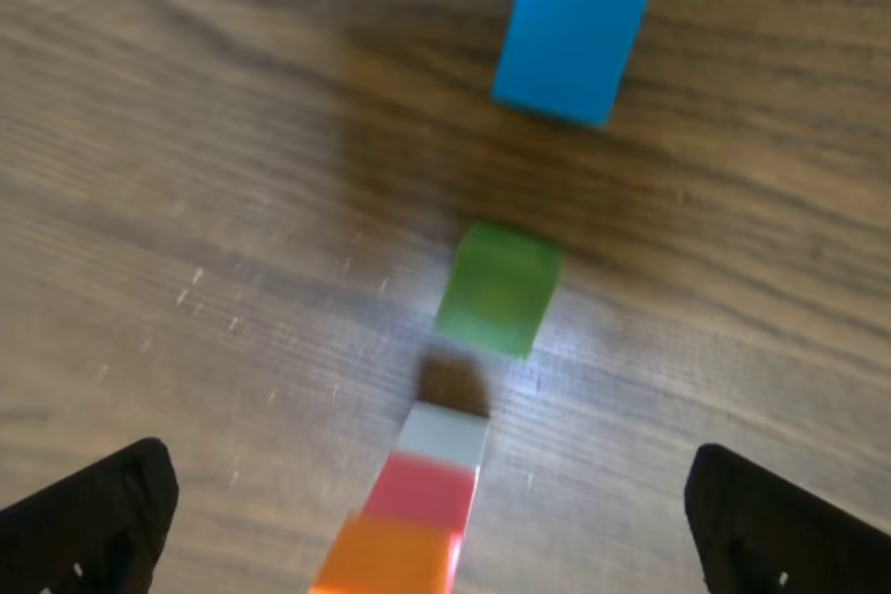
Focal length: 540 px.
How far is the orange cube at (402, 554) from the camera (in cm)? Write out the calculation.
Real span ~ 2.9 cm
Opposite edges: (330, 554), (457, 554)
Span in pixels = 457 - 330 = 127 px
Distance from the camera = focal length * real span / span in pixels = 540 * 2.9 / 127 = 12.3 cm
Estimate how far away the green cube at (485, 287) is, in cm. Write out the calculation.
Real span ~ 2.5 cm
Opposite edges: (451, 276), (547, 307)
Span in pixels = sqrt((547 - 451)**2 + (307 - 276)**2) = 101 px
Distance from the camera = focal length * real span / span in pixels = 540 * 2.5 / 101 = 13.4 cm
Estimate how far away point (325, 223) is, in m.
0.166
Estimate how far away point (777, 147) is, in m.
0.134
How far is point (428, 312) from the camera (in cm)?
16.8
